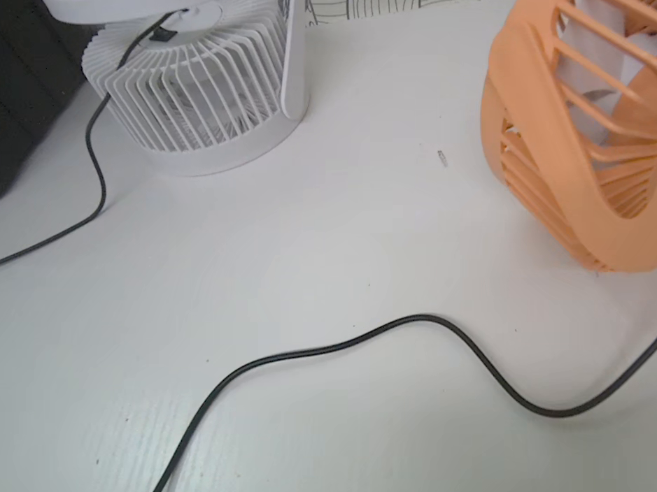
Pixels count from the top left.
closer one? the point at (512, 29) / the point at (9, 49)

the point at (512, 29)

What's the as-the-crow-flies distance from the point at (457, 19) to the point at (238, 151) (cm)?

22.7cm

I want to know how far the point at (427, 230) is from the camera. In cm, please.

25.9cm

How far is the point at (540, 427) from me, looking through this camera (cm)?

17.5cm

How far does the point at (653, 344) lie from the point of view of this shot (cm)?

17.3cm

